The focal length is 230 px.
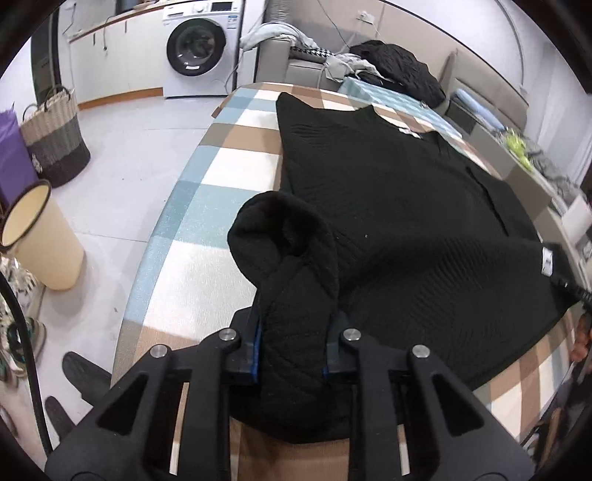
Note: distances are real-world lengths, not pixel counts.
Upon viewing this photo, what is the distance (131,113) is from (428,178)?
2.26m

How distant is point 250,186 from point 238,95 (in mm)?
306

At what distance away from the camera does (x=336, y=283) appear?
12.1cm

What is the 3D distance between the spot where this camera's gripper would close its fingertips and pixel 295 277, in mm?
12

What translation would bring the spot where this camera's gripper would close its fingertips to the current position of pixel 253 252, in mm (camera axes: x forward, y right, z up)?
(15, -23, 22)

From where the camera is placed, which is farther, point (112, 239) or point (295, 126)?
point (112, 239)

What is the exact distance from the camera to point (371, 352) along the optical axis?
0.07 meters

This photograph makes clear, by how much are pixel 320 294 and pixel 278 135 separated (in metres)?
0.24

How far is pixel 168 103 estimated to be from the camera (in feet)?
5.29

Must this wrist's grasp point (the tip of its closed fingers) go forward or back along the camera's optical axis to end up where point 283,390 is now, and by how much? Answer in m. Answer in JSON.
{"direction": "back", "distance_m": 0.048}

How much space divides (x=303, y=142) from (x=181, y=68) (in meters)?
2.04

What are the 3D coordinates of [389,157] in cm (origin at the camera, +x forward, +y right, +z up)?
(28.2, 13.9, 10.6)

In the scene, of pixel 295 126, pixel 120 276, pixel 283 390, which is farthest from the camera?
pixel 120 276

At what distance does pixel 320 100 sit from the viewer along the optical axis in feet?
1.44

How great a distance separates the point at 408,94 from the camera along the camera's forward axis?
1358mm

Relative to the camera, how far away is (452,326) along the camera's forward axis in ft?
0.46

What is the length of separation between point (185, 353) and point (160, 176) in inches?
44.72

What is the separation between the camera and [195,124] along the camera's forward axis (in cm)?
136.5

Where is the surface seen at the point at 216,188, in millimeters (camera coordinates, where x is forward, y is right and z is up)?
(206, -69, 43)

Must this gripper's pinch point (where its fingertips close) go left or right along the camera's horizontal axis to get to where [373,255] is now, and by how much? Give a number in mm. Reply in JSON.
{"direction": "right", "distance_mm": 62}

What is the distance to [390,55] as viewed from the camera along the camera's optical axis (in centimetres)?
132.1

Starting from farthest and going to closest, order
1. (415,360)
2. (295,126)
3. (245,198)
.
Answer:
(295,126) > (245,198) > (415,360)

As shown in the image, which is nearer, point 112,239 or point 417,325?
point 417,325

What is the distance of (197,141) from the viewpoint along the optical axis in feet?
3.98

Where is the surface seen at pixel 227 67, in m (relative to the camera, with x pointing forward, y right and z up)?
(1.530, -0.532, 1.426)

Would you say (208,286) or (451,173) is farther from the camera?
(451,173)

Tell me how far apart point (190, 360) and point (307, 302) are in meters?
0.06
